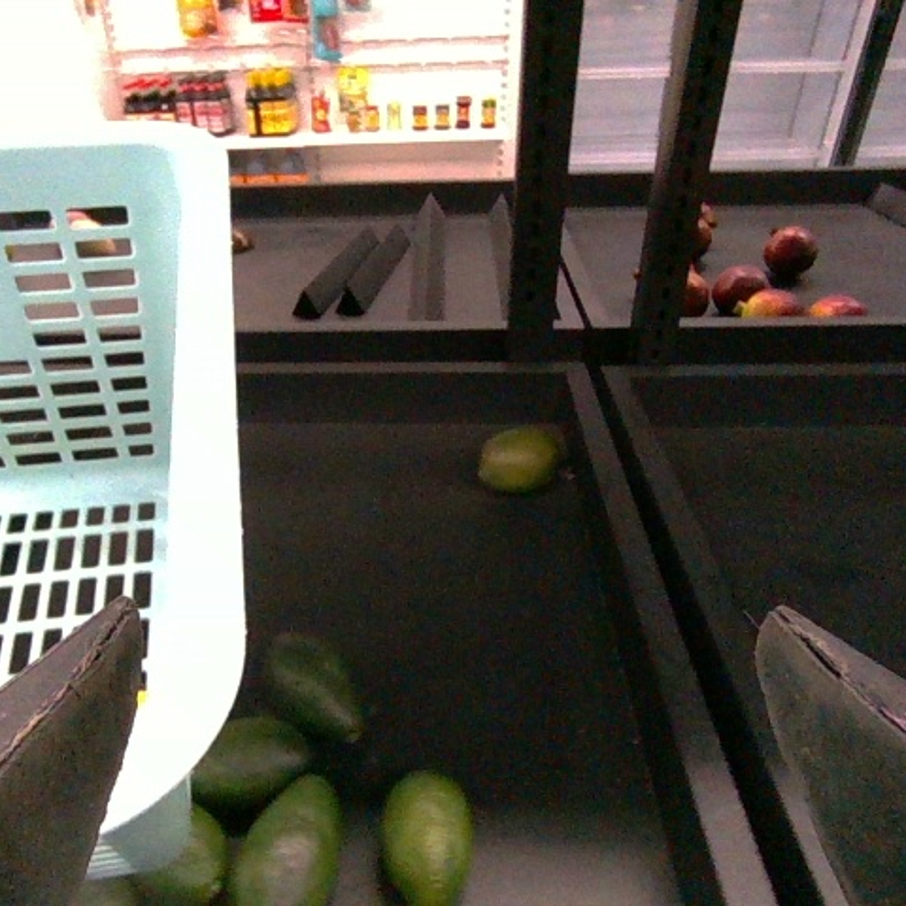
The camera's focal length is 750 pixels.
- distance, fingertips to the basket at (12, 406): 35 cm
